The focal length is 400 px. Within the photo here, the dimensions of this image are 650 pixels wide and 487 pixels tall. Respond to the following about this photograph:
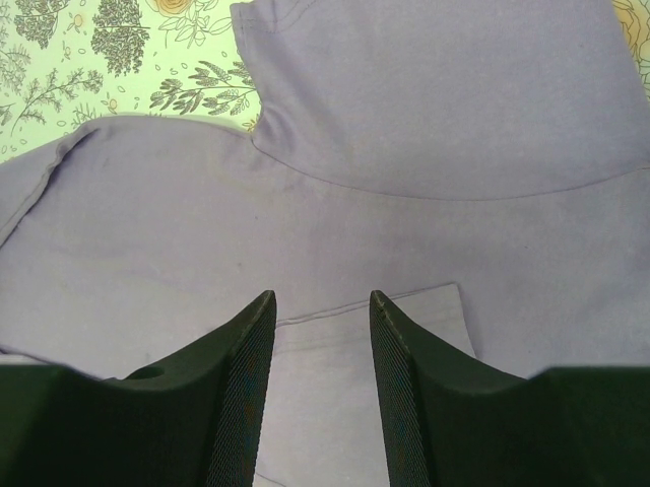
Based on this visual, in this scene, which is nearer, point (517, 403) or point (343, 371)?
point (517, 403)

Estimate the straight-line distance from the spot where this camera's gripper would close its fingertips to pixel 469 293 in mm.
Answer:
115

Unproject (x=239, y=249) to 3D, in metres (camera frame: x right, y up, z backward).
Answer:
(-0.061, -0.001, -0.284)

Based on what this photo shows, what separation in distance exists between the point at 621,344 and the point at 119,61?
0.377m

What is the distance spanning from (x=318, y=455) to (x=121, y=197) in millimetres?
251

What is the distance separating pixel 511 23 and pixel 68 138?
1.118 ft

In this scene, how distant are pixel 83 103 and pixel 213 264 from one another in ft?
0.576

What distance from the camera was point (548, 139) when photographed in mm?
200

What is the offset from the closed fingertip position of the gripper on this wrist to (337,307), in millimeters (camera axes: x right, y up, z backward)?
(9, -20, -112)

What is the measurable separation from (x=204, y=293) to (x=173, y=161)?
0.101 metres

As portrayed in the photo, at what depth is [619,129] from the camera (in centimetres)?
18.8

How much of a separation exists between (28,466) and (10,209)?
45.1 cm

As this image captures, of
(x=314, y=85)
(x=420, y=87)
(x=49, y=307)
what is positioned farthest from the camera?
(x=49, y=307)

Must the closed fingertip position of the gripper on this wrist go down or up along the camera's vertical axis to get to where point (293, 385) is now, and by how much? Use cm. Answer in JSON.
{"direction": "down", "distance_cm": 7.9}

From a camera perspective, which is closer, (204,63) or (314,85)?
(314,85)

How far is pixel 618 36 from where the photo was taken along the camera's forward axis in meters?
0.183

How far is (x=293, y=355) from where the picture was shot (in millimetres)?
280

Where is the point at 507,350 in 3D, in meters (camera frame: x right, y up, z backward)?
(0.103, -0.058, -0.224)

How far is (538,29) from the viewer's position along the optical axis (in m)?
0.195

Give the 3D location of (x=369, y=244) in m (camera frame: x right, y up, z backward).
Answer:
(0.027, 0.002, -0.246)

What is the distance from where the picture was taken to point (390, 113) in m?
0.229

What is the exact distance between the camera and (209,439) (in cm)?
6.6

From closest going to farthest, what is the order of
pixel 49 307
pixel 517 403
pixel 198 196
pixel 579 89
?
1. pixel 517 403
2. pixel 579 89
3. pixel 198 196
4. pixel 49 307

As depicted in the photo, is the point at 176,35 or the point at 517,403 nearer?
the point at 517,403

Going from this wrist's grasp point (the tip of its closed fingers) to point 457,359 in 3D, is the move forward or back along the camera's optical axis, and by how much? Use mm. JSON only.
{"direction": "back", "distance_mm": 66}

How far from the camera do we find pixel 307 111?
0.815ft

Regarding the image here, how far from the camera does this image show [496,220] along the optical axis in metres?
0.216
